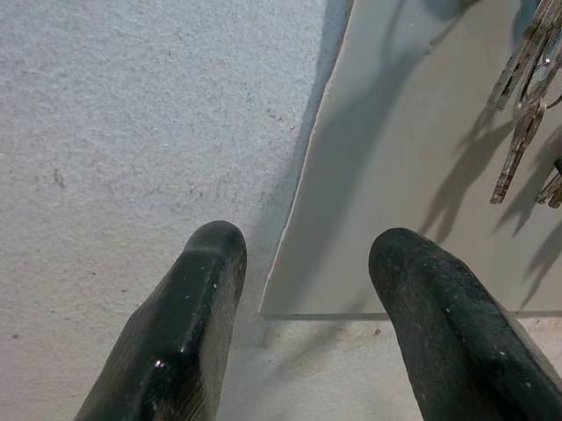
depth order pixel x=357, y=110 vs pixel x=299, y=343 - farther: Pixel x=299, y=343.
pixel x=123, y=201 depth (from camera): 14.3 cm.
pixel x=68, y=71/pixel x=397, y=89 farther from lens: Pixel x=397, y=89.
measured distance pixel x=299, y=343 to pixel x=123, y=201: 13.3 cm.
